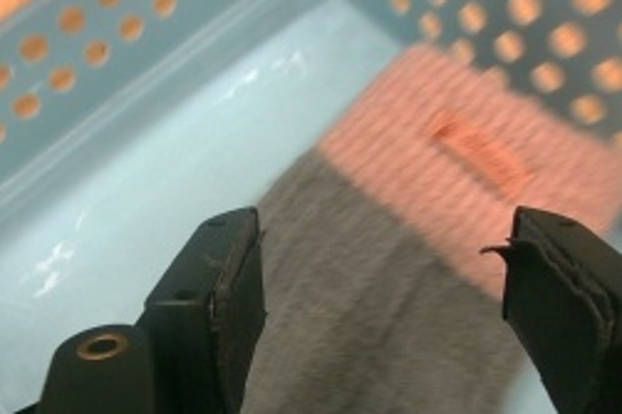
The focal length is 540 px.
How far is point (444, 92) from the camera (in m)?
0.153
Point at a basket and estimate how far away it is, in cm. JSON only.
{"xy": [33, 167], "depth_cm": 19.6}
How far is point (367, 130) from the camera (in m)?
0.153
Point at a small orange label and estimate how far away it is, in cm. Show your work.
Pixel: (459, 135)
Edge pixels: (432, 117), (521, 184)
Span in pixels = sqrt((521 - 432)**2 + (184 - 117)**2) = 111 px
Actual span ~ 3.1 cm
Depth = focal length * actual span / span in pixels = 540 * 3.1 / 111 = 15.1 cm
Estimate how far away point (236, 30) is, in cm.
21.0
